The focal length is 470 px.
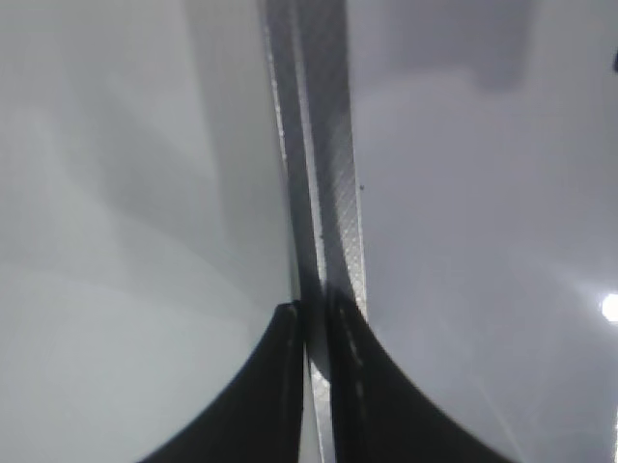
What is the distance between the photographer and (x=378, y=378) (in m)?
0.08

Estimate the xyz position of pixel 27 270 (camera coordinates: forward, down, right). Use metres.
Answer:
(0.133, 0.015, -0.079)

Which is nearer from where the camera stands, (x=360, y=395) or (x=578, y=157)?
(x=360, y=395)

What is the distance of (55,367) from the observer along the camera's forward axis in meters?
0.15

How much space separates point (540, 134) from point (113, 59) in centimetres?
10.8

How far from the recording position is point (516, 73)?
118 mm

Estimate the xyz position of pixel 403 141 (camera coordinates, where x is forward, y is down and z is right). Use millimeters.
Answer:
(123, -20, 24)

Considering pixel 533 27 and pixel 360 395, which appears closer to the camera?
pixel 360 395

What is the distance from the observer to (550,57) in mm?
116

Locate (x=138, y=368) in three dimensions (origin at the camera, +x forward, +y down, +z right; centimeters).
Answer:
(14.7, 4.6, -5.3)

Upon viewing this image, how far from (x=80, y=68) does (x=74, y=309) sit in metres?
0.07

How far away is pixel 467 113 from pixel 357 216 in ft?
0.13

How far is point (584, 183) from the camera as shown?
0.13m

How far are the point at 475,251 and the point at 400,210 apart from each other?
2.6cm

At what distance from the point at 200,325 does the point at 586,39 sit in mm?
127

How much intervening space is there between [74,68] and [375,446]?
10.5 centimetres

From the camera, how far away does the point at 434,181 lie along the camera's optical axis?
5.06 inches

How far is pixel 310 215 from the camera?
0.12 meters

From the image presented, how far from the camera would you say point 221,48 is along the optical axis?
112 millimetres

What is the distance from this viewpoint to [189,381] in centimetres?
14.9
